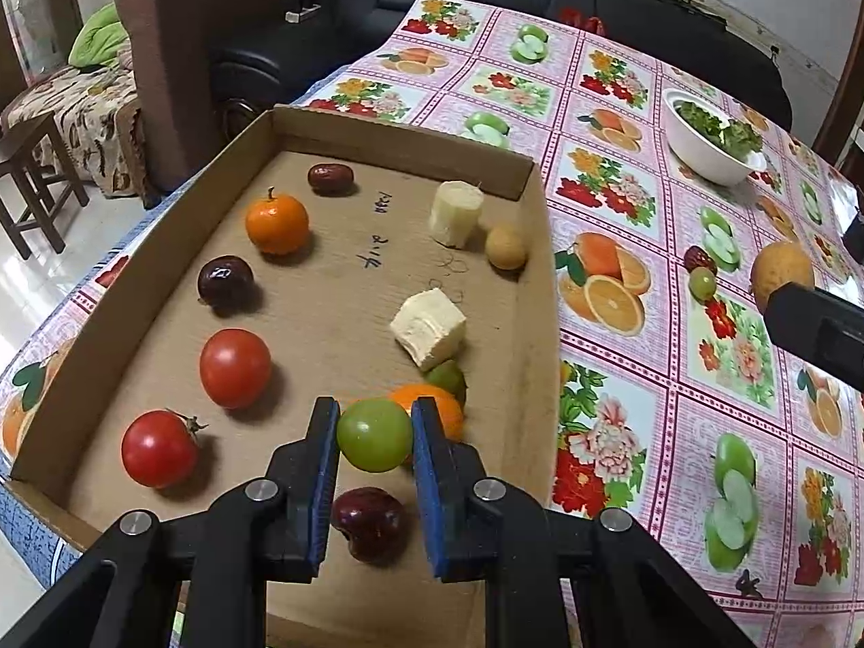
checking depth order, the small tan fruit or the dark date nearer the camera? the small tan fruit
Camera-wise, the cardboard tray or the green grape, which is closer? the green grape
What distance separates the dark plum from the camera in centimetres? 20.3 cm
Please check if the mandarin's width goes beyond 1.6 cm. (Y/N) Y
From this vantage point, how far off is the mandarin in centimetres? 22.3 cm
